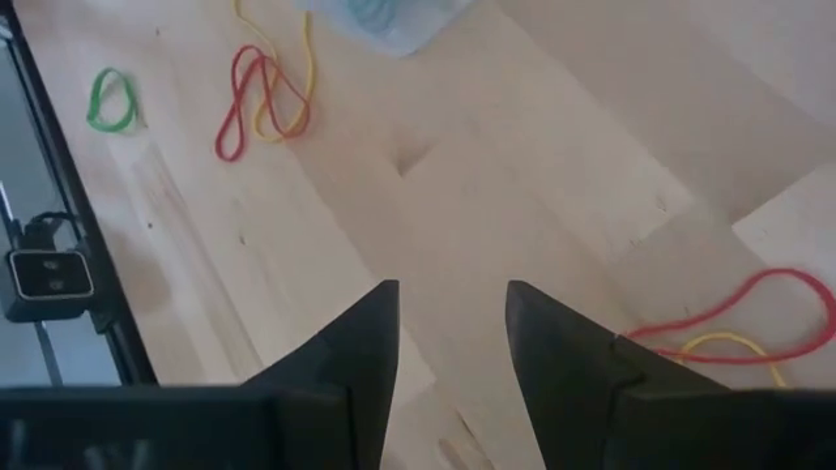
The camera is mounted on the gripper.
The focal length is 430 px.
1. Which way in the image should the yellow strip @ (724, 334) be dragged so it ends up nearer the small black clip-like block @ (47, 289), left or right?
left
2. Could the gripper sweep through the whole right half of the photo and hit the yellow strip?
yes
